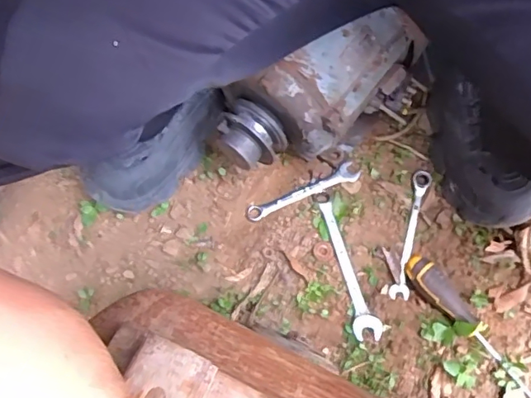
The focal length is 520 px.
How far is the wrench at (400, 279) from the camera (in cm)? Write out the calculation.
Opposite edges: (422, 169), (396, 298)
Actual size across the view ≈ 15.5 cm
Size in pixels = √((422 - 396)² + (298 - 169)²) = 132 px
Depth = focal length · actual size / size in pixels = 520 · 15.5 / 132 = 61.1 cm
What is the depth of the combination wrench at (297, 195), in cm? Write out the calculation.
Opposite edges: (245, 215), (357, 169)
Actual size across the view ≈ 14.6 cm
Size in pixels = √((357 - 245)² + (215 - 169)²) = 121 px
Depth = focal length · actual size / size in pixels = 520 · 14.6 / 121 = 62.7 cm
